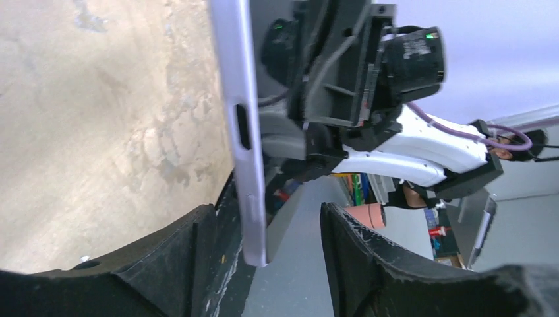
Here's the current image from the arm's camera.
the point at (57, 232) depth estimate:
22.0 cm
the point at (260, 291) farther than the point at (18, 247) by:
22.7 cm
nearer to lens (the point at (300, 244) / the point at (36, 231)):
The point at (36, 231)
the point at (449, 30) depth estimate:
55.8 cm
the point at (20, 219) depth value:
20.2 cm
